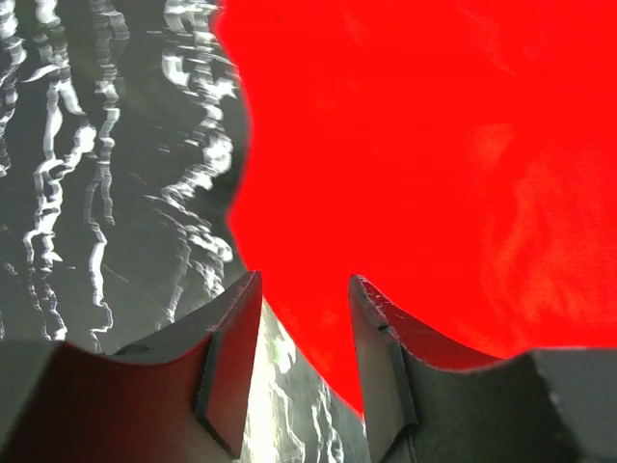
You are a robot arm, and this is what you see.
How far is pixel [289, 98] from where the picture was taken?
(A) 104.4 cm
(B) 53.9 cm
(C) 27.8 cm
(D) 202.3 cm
C
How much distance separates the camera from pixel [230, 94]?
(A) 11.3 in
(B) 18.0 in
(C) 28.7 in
A
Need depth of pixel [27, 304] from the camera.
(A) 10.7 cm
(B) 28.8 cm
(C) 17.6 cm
B
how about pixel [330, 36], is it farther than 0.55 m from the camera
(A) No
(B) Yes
A
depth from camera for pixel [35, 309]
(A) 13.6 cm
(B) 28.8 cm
B
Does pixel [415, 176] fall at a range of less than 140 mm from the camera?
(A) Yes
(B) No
B
